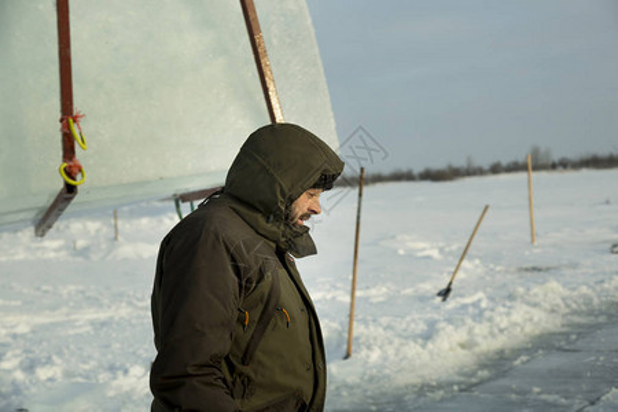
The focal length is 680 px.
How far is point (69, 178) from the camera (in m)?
3.383
